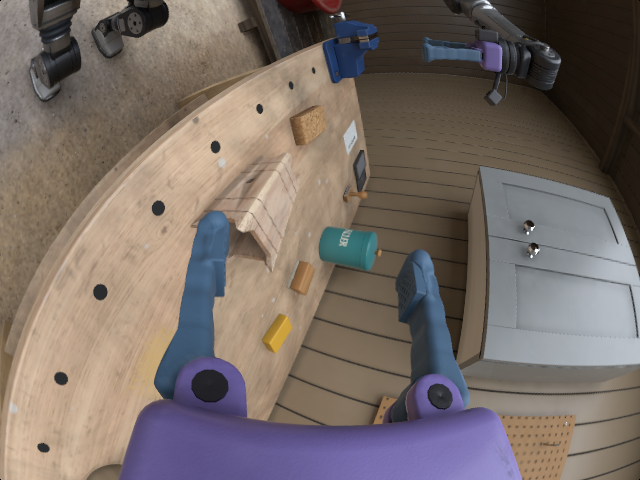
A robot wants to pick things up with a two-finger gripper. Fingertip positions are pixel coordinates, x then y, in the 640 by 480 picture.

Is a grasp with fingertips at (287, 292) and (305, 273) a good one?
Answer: Yes

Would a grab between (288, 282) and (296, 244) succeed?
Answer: No

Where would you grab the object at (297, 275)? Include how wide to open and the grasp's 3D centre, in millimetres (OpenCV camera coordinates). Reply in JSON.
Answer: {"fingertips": [[293, 295], [302, 259]], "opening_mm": 88, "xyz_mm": [-52, 88, 564]}

